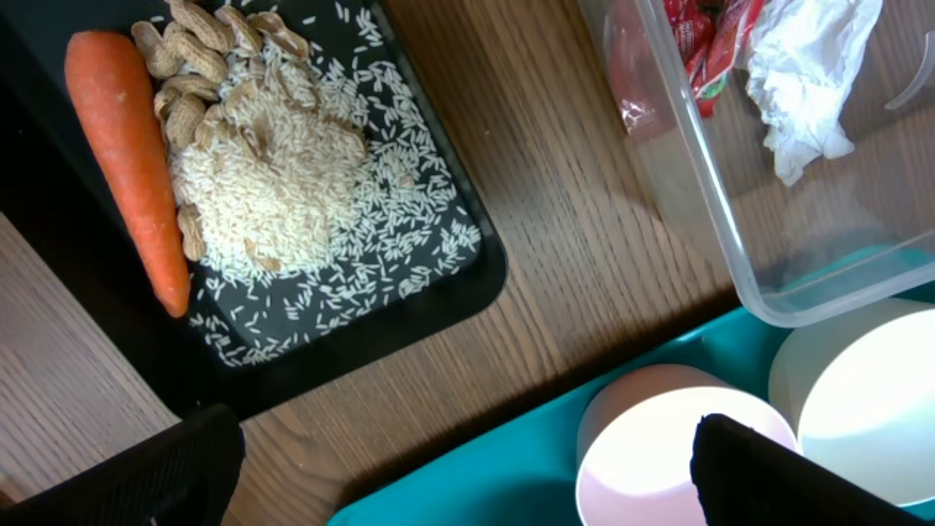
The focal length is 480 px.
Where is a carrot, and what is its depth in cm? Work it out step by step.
Pixel: (105, 66)
Edges: (90, 31), (184, 312)
Size in pixels = sqrt((184 - 90)**2 + (312 - 31)**2) = 296 px
True size ~ 13.3 cm
Depth = focal length * true size / size in pixels = 480 * 13.3 / 296 = 21.6 cm
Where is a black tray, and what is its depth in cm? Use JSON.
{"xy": [56, 203], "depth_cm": 22.4}
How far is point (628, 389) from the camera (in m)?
0.25
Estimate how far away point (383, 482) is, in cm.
30.8
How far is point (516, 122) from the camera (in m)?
0.24
